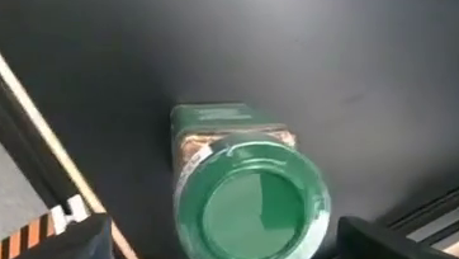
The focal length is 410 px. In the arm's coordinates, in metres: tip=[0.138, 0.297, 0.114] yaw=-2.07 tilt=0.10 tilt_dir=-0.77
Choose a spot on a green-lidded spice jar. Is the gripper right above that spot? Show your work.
Green-lidded spice jar: pixel (251, 194)
Where the gripper would land: (223, 214)
Error right in the picture ≈ 0.008 m
Error up in the picture ≈ 0.006 m
Picture right, in the arm's axes = (cos(yaw), sin(yaw)) = (cos(-2.07), sin(-2.07)) = (-0.479, -0.878)
Picture up, in the arm's axes = (-sin(yaw), cos(yaw)) = (0.878, -0.479)
Move = error right × picture right + error up × picture up = 0.008 × (-0.479, -0.878) + 0.006 × (0.878, -0.479) = (0.001, -0.010) m
Goal = tip + move = (0.138, 0.297) + (0.001, -0.010) = (0.139, 0.287) m
Length of the move = √(0.001² + (-0.010)²) = 0.010 m
Lined up (within 0.02 m)? 0.010 < 0.02, so yes
